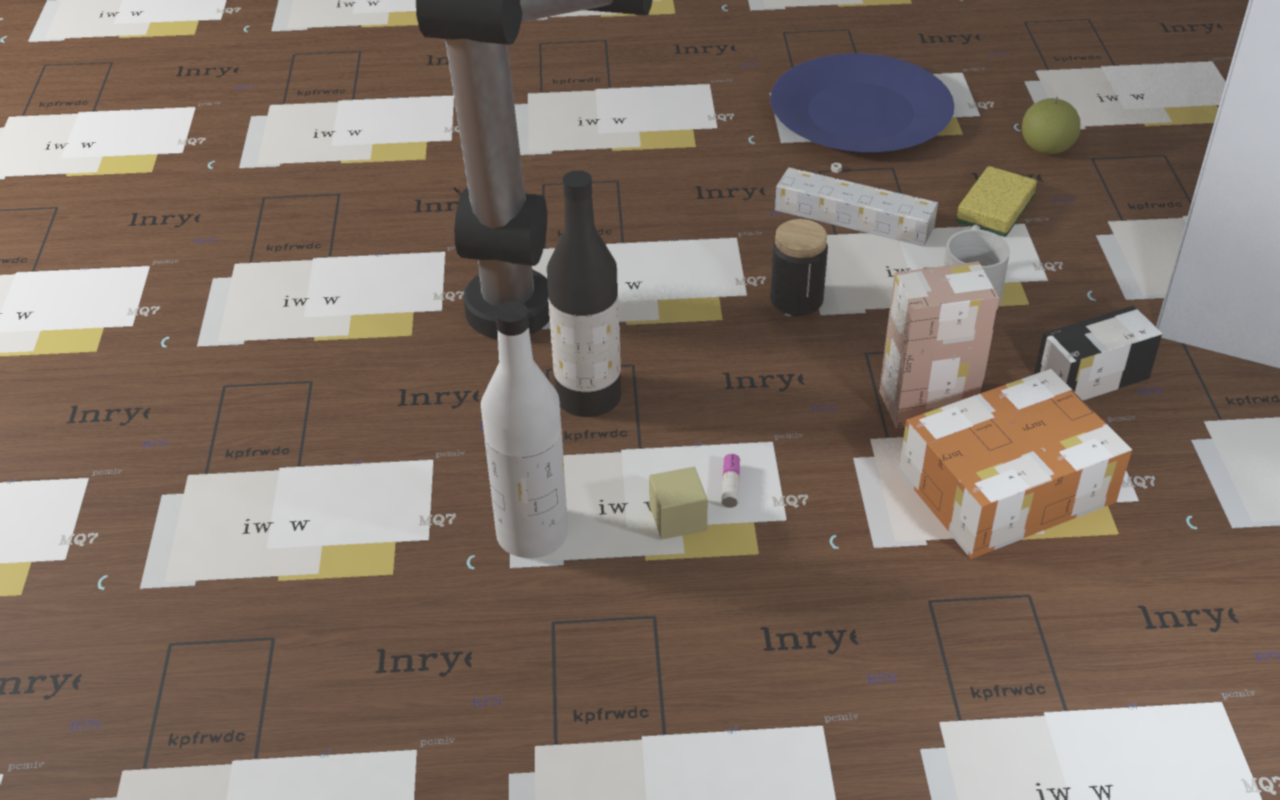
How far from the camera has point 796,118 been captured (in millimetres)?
2145

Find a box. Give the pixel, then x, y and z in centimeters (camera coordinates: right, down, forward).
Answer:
[856,206], at (27.9, -24.9, 194.5)

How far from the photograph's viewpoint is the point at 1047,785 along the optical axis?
4.461ft

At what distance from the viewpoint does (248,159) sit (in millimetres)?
2112

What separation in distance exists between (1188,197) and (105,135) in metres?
1.51

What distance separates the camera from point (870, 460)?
166.3 cm

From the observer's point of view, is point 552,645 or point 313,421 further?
point 313,421

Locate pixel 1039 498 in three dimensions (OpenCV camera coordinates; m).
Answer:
(0.407, 0.100, 1.539)

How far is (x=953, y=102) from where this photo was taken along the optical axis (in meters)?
2.15

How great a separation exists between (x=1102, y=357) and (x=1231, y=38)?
892mm

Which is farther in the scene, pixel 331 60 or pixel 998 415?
pixel 331 60

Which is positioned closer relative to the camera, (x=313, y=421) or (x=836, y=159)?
(x=313, y=421)

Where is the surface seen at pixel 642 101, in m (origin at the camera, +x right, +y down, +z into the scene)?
(0.004, -0.436, 2.206)

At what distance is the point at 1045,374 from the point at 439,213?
82.9 centimetres

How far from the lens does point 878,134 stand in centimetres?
212.6

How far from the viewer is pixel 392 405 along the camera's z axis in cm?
173.9

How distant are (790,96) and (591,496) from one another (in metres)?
0.82

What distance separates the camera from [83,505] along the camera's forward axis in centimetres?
163.1
